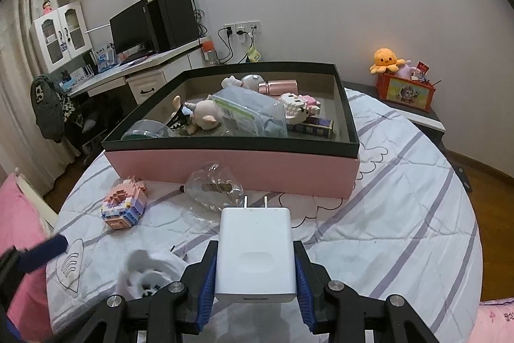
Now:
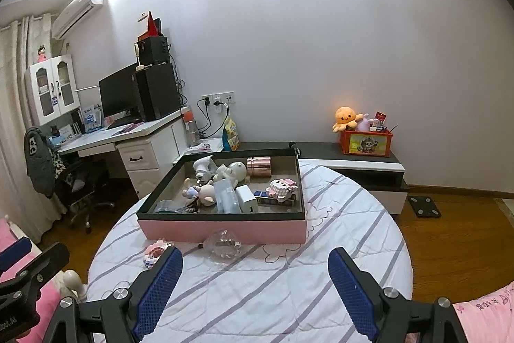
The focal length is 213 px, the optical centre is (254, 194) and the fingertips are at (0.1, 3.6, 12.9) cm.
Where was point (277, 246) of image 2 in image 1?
[304, 199]
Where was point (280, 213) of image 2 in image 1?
[314, 142]
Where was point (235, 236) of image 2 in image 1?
[233, 175]
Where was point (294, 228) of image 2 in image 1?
[335, 170]
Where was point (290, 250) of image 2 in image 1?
[324, 208]
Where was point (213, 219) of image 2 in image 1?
[200, 146]
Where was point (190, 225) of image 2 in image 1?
[170, 156]
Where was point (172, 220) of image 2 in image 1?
[146, 149]
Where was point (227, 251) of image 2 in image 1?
[218, 200]
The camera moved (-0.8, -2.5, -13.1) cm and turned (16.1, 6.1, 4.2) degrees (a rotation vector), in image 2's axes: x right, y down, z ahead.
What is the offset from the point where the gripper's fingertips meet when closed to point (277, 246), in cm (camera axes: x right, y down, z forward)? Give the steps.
In image 1: (304, 199)
Lens distortion: too large to triangulate
Estimated depth ≈ 31.3 cm
Right of the camera ≈ 3.6 cm
Down from the camera ≈ 7.9 cm
Offset = (right, down, depth) − fingertips = (3.6, 7.9, 31.3) − (0.1, 3.6, 12.9) = (3.5, 4.3, 18.4) cm
Is that point where the fingertips would close? no
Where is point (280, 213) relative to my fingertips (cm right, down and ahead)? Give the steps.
In image 1: (314, 142)
Lens distortion: too large to triangulate
Estimated depth ≈ 28.9 cm
Right of the camera ≈ 3.7 cm
Down from the camera ≈ 2.7 cm
Offset = (right, down, depth) − fingertips = (3.7, 2.7, 28.9) − (0.1, 3.6, 12.9) = (3.6, -0.9, 16.0) cm
Is that point where the fingertips would close? no
